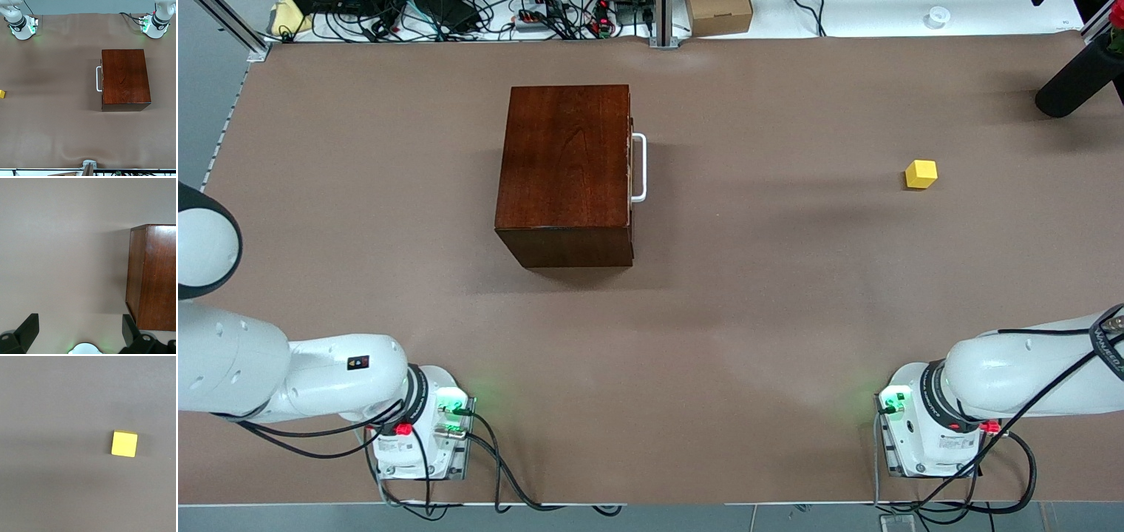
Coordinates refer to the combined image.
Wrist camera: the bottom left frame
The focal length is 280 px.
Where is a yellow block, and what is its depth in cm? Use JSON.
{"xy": [124, 444], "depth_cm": 59.0}
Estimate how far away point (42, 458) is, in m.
0.645
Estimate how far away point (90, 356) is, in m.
0.611
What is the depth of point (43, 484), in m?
0.654
